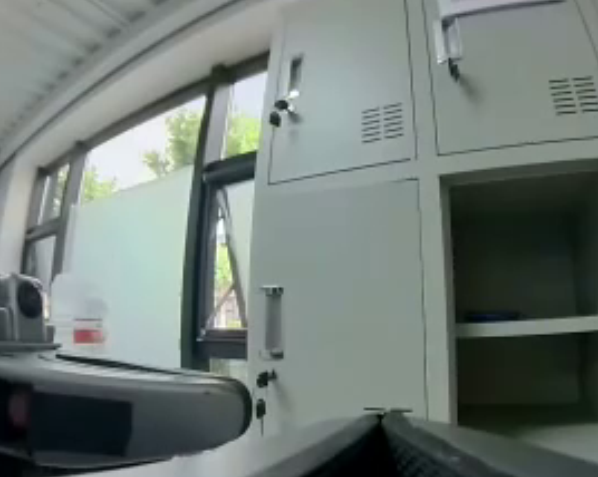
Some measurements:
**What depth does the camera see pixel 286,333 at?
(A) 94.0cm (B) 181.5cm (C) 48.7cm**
C

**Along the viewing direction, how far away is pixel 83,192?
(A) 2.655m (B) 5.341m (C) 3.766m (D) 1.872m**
A

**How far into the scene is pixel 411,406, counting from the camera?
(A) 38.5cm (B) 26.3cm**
A

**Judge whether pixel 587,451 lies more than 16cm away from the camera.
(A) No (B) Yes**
B

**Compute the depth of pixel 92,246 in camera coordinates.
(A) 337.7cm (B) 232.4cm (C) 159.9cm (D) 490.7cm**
B

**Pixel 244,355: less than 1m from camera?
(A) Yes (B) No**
B

